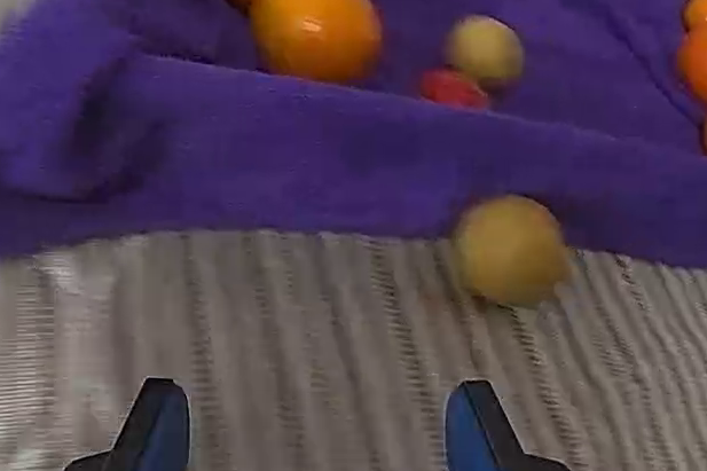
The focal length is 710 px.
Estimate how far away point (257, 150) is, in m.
0.148
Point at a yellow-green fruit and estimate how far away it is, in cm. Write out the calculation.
Location: (510, 249)
Opposite edges: (486, 200), (532, 306)
Span in pixels = √((532 − 486)² + (306 − 200)²) = 116 px
Real span ≈ 2.8 cm
Distance = focal length × real span ÷ span in pixels = 710 × 2.8 ÷ 116 = 17.1 cm
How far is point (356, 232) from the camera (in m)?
0.172
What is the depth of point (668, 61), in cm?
28.0
